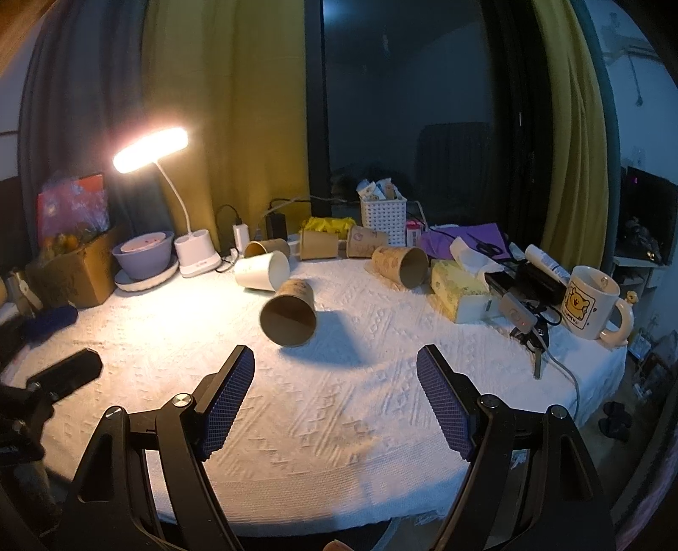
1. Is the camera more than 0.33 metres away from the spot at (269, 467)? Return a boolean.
false
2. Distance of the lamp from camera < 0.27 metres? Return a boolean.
false
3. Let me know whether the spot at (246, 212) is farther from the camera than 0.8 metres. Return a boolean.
false
